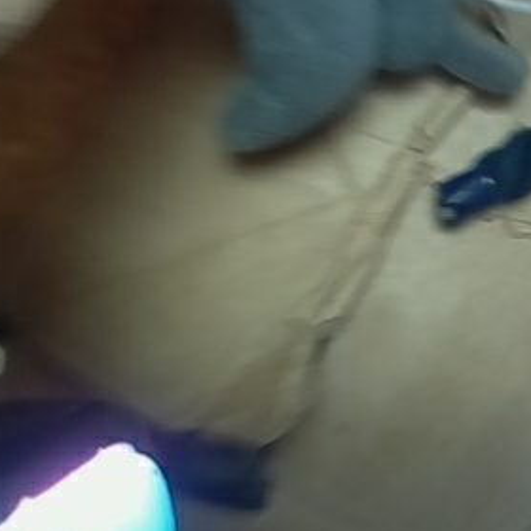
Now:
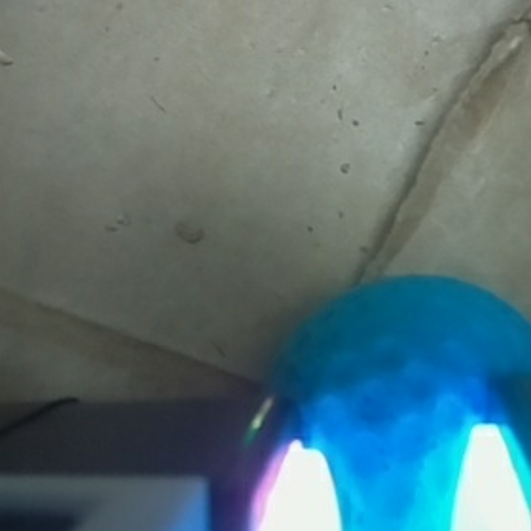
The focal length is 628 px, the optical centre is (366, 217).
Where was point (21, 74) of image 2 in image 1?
[463, 454]
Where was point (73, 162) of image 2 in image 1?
[484, 494]
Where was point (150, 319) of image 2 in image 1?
out of view
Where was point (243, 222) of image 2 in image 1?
out of view
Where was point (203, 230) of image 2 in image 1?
out of view
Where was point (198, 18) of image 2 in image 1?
out of view
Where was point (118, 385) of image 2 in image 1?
out of view
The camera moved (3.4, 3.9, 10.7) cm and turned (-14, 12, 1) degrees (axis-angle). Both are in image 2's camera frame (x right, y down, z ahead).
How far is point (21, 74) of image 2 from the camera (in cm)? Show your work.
Match in image 1: (463, 454)
Lens distortion: too large to triangulate
Estimated depth ≈ 7.7 cm
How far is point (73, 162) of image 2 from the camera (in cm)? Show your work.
Match in image 1: (484, 494)
Lens distortion: small
Without the rotation = (484, 494) rotated by (14, -12, -1) degrees = (350, 321)
Disparity in x = 350 - 73 = 277 px
Pixels from centre = 350 - 366 = -16 px
Depth = (focal length * move right - pixels from centre * move ahead) / disparity = (628 * 3.4 - (-16) * 10.7) / 277 = (2135.2 - (-171.2)) / 277 = 2306.4 / 277 = 8.3 cm
